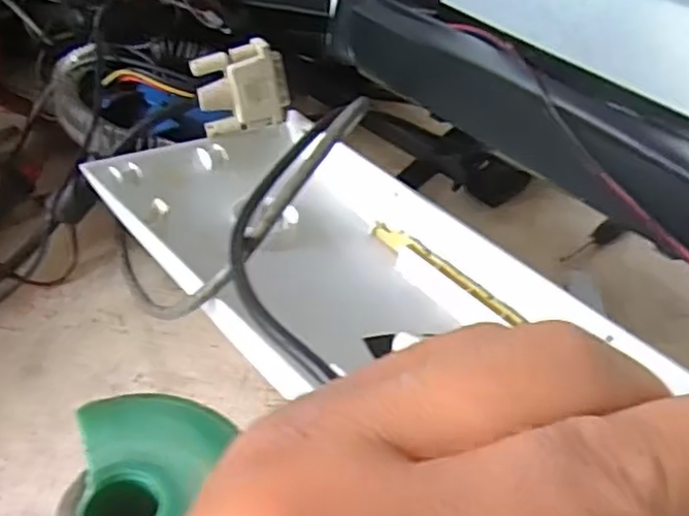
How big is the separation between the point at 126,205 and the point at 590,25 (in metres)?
0.184

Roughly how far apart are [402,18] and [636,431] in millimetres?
228

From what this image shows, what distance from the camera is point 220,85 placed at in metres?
0.317

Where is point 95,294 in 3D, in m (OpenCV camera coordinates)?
(-0.114, 0.017, 0.322)

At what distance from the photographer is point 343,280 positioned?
0.290 m

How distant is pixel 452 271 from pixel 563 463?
0.677 ft

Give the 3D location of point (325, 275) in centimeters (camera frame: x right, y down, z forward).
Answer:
(-0.8, 0.7, 28.9)

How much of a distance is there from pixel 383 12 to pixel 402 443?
23.7 centimetres

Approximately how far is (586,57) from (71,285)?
24.0cm

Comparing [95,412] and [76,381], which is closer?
[95,412]

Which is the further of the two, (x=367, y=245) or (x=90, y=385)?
(x=367, y=245)

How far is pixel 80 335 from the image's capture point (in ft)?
0.991

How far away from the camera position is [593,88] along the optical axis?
0.783ft

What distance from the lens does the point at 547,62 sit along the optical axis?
249 millimetres

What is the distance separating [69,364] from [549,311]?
19.4 centimetres

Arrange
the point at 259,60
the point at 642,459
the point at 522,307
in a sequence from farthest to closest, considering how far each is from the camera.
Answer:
the point at 259,60 > the point at 522,307 > the point at 642,459

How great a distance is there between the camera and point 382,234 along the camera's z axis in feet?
1.058

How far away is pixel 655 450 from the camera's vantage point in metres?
0.095

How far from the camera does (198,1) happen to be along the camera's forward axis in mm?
393

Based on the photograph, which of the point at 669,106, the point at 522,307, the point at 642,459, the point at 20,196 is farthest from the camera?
the point at 20,196

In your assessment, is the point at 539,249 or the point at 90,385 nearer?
the point at 90,385

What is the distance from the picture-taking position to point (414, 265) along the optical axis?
0.989 feet

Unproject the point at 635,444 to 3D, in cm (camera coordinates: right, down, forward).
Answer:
(4.0, 2.5, 9.6)
